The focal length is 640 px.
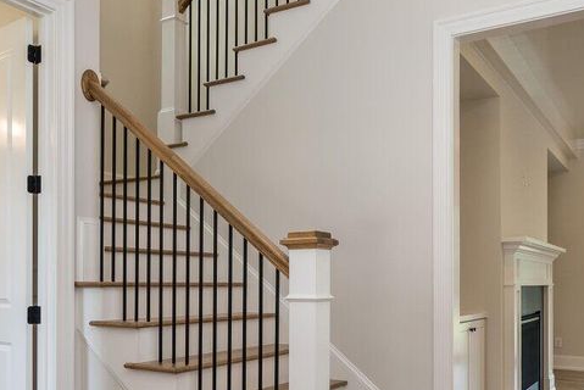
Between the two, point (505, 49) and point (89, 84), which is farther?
point (505, 49)

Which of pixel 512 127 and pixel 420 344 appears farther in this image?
pixel 512 127

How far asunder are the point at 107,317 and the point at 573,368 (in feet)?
21.9

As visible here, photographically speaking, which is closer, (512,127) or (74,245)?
(74,245)

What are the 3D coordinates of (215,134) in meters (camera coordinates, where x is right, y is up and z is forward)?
(-0.49, 0.38, 4.13)

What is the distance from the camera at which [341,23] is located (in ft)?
12.2

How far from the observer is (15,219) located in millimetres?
2944

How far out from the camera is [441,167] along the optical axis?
3.25m

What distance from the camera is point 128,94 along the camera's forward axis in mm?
5151

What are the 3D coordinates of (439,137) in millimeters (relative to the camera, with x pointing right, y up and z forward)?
(740, 284, 3273)

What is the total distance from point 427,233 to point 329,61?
1.17 metres

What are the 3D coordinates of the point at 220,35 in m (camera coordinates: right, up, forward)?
(-0.55, 1.19, 4.94)

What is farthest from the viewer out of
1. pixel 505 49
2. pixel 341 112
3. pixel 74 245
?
pixel 505 49

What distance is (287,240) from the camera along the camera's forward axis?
7.69 feet

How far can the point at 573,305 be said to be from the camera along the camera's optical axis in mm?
7867

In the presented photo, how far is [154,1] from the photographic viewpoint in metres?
5.61

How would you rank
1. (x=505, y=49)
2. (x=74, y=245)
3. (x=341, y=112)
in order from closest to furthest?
(x=74, y=245)
(x=341, y=112)
(x=505, y=49)

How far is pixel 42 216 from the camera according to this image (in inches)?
113

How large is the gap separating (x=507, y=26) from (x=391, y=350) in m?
1.71

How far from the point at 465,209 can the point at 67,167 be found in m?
3.03

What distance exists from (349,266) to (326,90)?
1.02 metres

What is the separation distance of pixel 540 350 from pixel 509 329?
5.15 ft

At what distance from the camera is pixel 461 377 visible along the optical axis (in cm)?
405
